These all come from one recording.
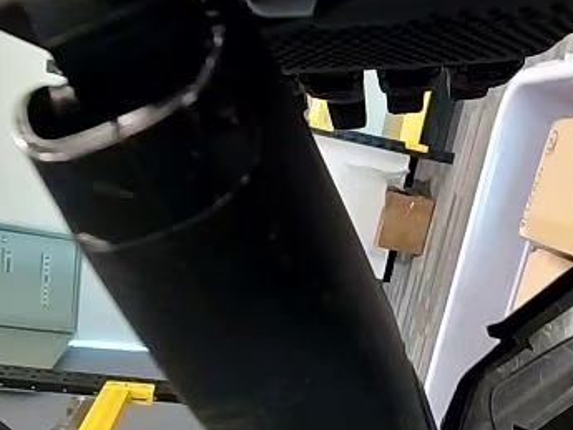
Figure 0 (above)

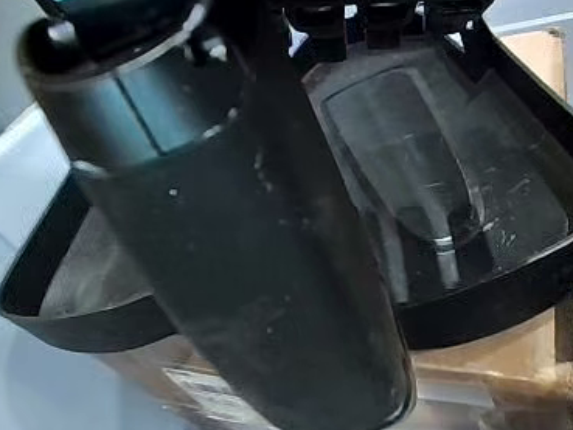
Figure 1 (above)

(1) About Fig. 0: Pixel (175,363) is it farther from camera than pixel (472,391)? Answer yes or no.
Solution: no
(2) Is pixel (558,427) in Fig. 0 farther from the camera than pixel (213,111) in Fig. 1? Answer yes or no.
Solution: yes
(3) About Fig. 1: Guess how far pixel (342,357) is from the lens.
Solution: around 3.1 inches
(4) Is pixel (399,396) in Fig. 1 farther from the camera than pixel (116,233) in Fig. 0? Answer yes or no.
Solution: yes
